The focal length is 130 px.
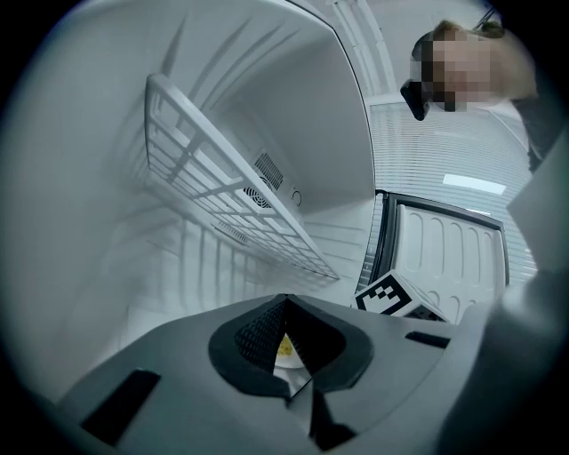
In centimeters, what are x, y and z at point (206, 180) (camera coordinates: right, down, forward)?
(-6.5, -4.0, 10.0)

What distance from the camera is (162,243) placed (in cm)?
15.7

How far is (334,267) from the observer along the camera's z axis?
11.65 inches

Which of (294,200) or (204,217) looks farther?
(294,200)

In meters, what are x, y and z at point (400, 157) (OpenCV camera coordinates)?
(0.542, -0.332, 0.467)

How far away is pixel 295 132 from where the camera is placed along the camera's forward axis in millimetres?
241

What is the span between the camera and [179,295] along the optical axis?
17.8 centimetres

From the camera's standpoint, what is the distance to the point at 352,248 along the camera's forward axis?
0.297 metres

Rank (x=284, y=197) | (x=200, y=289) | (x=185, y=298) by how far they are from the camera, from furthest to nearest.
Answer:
(x=284, y=197), (x=200, y=289), (x=185, y=298)

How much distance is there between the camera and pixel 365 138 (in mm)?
203

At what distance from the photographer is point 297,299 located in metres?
0.095

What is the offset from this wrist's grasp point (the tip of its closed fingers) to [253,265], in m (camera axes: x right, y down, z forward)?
(-0.079, 0.033, 0.194)

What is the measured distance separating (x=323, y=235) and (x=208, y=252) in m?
0.275

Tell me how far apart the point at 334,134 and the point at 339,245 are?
248 millimetres

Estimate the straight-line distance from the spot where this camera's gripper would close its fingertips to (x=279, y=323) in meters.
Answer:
0.030

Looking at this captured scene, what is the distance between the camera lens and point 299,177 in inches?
14.00

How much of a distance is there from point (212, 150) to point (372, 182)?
352mm

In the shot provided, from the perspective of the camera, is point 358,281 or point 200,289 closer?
point 200,289

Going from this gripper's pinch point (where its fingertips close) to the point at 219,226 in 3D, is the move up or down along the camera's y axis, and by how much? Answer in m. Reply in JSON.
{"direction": "up", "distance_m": 0.058}

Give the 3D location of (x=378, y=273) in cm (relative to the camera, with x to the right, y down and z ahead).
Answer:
(19.7, 9.4, 24.1)

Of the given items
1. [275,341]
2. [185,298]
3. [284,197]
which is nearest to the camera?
[275,341]

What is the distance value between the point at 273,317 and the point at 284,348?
0.162m

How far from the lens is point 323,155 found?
272 mm

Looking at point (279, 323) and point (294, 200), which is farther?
point (294, 200)

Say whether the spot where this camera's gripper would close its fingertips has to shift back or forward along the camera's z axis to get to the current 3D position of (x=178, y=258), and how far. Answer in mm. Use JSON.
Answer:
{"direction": "forward", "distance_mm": 68}

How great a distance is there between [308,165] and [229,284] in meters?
0.328

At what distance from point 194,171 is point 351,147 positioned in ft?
0.908
